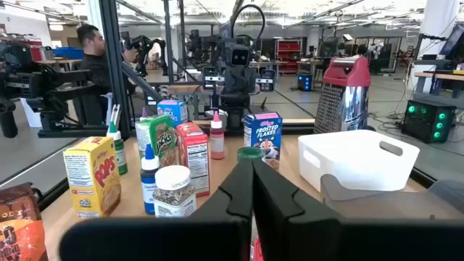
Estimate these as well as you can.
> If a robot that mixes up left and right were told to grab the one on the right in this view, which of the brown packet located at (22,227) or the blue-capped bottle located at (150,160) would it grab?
the brown packet
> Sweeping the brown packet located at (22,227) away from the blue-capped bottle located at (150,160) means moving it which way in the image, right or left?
left
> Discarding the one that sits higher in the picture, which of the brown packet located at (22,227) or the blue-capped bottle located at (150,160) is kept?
the brown packet
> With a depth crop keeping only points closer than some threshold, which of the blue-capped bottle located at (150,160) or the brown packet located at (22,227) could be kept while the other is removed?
the brown packet
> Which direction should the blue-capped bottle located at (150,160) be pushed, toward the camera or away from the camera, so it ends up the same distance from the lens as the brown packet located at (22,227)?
toward the camera
